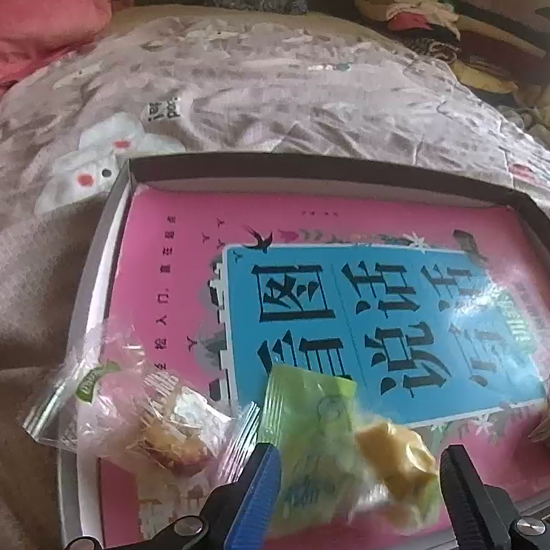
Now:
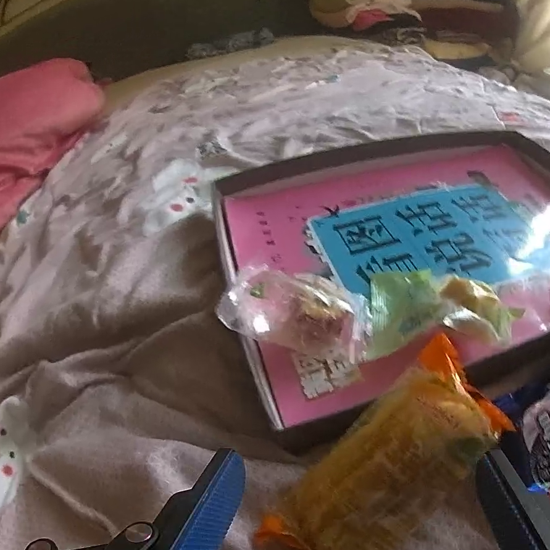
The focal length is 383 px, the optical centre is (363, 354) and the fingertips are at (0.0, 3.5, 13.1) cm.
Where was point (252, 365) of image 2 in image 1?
[63, 490]
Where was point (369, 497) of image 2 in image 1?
out of view
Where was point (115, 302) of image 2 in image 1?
out of view
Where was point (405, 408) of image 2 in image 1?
out of view
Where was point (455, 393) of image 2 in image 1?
out of view
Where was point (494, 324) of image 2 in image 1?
[420, 508]
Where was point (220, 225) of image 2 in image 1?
[111, 227]
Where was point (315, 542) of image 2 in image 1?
out of view
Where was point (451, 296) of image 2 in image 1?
[371, 460]
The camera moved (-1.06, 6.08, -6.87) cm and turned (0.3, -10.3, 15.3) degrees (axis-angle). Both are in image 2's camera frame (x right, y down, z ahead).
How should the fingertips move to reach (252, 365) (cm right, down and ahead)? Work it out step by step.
Match in image 1: (63, 490)
Lens distortion: too large to triangulate
Depth ≈ 16.4 cm
Right of the camera = (x - centre x) · depth / focal length = (252 - 363) · 16.4 / 383 = -4.8 cm
Down from the camera = (y - centre y) · depth / focal length = (365 - 354) · 16.4 / 383 = 0.5 cm
Offset = (right, down, depth) - fingertips = (-4.8, 0.5, 16.4) - (0.0, 3.5, 13.1) = (-4.8, -3.0, 3.3) cm
Would closing now pinch that exact spot? no
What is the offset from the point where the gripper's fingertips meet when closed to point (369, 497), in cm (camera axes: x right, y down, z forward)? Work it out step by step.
Match in image 1: out of view, so can't triangulate
Depth ≈ 12.7 cm
Right of the camera ≈ 0.2 cm
Down from the camera ≈ 5.0 cm
Offset = (right, down, depth) - fingertips = (0.2, 5.0, 12.7) - (0.0, 3.5, 13.1) = (0.2, 1.5, -0.4) cm
Would closing now pinch that exact spot? maybe
